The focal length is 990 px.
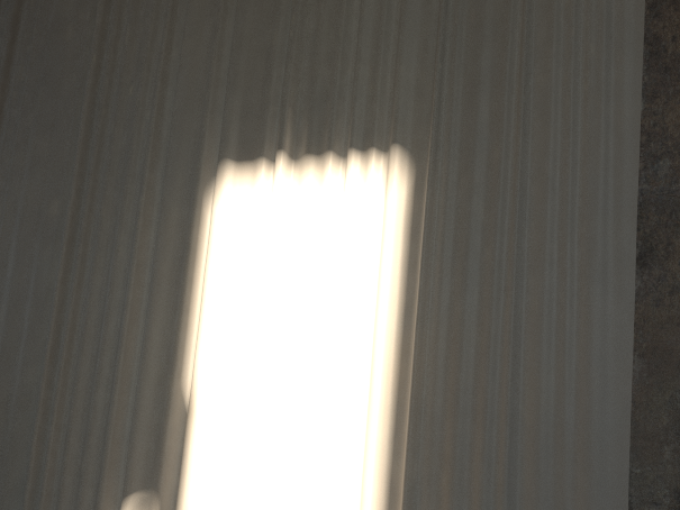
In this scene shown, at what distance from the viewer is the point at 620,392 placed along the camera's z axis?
6689 millimetres

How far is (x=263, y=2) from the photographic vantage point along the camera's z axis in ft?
30.0

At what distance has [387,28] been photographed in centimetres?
847

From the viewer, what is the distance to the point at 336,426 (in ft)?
24.7

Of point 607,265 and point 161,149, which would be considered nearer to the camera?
point 607,265

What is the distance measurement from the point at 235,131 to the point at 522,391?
3.49 m

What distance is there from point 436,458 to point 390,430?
1.45ft

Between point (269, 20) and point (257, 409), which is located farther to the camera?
point (269, 20)

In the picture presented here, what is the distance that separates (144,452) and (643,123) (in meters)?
4.76

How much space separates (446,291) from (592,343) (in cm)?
122

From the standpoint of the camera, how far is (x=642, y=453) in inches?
261

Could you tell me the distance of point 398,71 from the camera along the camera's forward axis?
8254 mm

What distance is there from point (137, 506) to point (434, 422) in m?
2.65

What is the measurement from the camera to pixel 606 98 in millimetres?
7420

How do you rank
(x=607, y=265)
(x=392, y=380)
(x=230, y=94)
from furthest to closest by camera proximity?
1. (x=230, y=94)
2. (x=392, y=380)
3. (x=607, y=265)

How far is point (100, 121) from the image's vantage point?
9498mm

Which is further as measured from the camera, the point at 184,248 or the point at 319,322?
the point at 184,248

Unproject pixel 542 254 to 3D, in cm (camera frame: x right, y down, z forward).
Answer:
(148, 0, 722)

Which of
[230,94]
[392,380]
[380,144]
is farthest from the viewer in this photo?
[230,94]

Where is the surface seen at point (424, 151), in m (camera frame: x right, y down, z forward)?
(0.67, -0.81, 7.99)

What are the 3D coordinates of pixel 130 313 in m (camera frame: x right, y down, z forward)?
(-1.80, 0.52, 8.68)

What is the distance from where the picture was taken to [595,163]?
7284 mm

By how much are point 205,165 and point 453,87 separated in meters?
2.30
